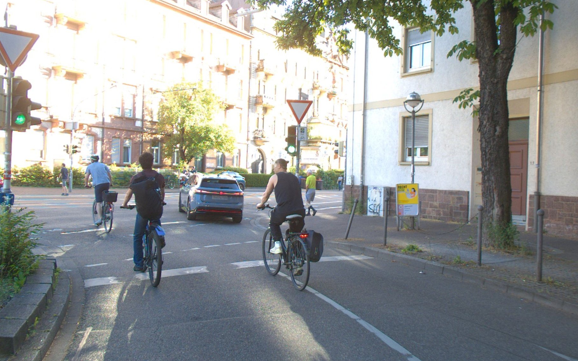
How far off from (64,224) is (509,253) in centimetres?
1130

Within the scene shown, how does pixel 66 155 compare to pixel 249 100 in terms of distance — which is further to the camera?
pixel 249 100

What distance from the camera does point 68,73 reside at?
3887 cm

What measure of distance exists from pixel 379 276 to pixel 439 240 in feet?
13.3

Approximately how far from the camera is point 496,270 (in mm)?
8445

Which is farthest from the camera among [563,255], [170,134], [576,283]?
[170,134]

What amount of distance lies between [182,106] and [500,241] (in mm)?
35247

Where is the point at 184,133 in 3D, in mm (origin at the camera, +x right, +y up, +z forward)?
(-8875, 3843, 43924)

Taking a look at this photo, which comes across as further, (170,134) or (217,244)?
(170,134)

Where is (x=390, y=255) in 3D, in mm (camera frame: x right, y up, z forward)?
(2090, -1474, 10553)

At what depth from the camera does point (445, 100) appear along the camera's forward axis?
1674 cm

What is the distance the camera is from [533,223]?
13.8 m

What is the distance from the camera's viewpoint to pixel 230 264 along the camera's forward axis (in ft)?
28.8

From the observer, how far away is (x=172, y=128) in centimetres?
4477

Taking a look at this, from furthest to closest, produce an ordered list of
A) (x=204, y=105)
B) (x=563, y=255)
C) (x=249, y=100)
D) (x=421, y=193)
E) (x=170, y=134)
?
1. (x=249, y=100)
2. (x=170, y=134)
3. (x=204, y=105)
4. (x=421, y=193)
5. (x=563, y=255)

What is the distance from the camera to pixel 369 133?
64.4 feet

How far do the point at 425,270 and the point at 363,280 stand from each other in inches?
67.1

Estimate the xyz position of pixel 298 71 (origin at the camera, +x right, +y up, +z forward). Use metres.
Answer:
(1.16, 13.21, 65.45)

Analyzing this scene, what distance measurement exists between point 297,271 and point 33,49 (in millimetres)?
6170

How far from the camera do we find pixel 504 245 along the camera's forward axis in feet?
33.9

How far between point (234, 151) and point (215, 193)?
29.2m

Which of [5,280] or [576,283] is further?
[576,283]

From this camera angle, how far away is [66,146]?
39.2 m
